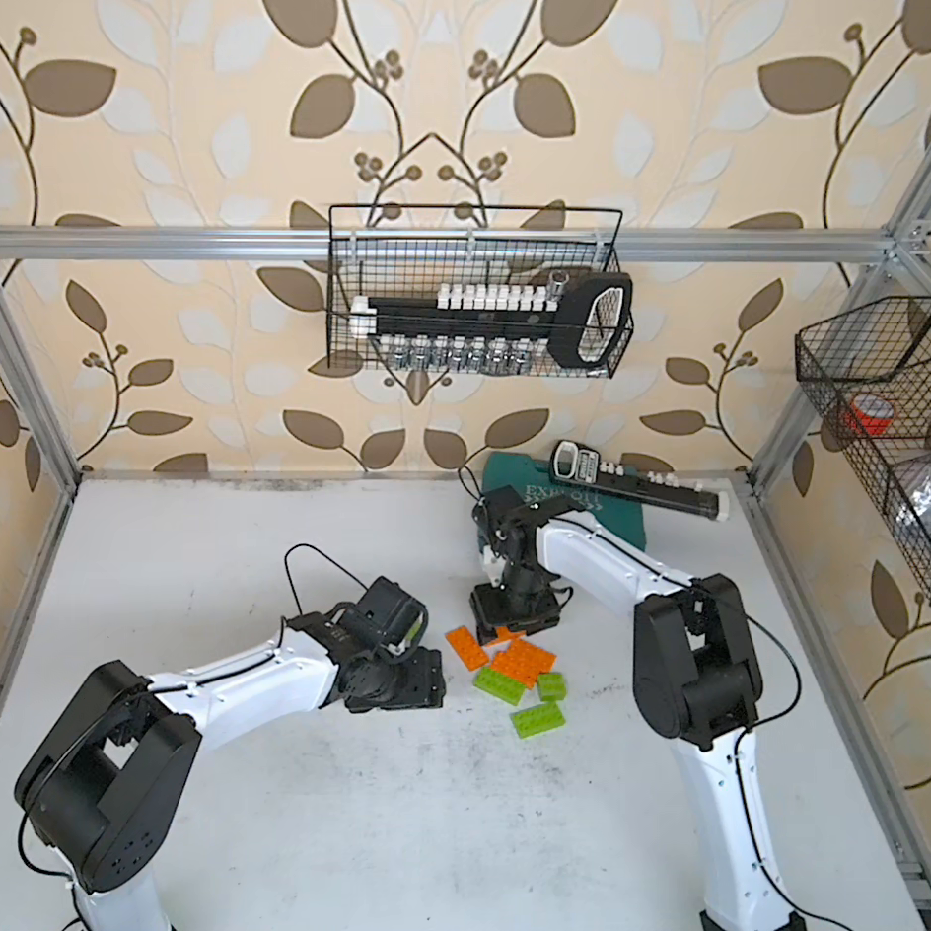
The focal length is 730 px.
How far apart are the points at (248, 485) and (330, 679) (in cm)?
64.7
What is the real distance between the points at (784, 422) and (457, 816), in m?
0.816
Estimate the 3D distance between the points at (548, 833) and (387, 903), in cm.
20.8
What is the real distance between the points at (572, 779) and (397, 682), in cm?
28.5
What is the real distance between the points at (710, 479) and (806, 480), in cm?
13.8
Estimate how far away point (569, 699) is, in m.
0.973
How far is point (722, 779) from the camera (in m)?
0.631
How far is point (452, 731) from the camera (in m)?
0.944
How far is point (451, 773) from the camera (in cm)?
91.2
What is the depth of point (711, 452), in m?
1.224
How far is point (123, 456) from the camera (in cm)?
124.5
